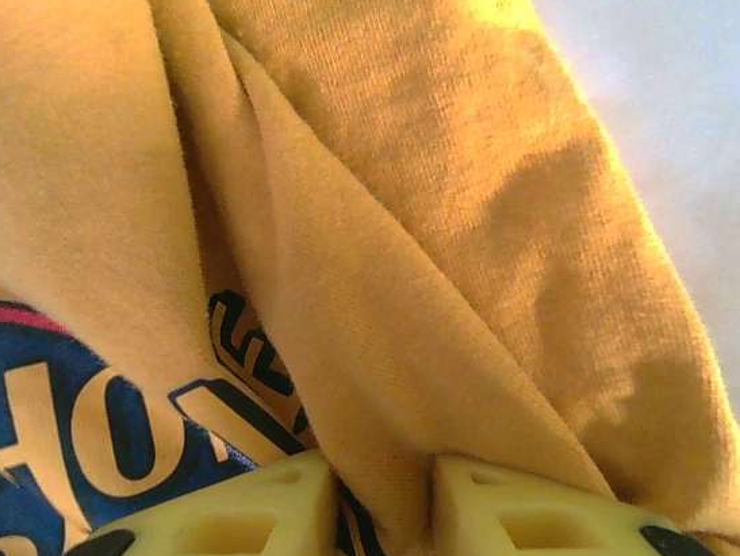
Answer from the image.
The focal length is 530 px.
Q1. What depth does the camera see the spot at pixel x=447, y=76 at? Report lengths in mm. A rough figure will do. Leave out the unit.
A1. 72

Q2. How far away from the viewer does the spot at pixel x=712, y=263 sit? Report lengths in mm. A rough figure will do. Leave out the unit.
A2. 69

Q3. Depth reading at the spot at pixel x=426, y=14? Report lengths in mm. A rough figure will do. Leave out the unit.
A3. 72

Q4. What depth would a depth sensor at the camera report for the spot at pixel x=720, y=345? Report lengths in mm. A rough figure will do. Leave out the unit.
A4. 71

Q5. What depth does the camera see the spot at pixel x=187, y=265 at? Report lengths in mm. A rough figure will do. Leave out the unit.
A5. 77

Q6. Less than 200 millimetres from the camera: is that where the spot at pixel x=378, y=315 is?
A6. yes

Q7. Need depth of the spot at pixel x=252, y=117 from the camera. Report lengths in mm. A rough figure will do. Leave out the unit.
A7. 78

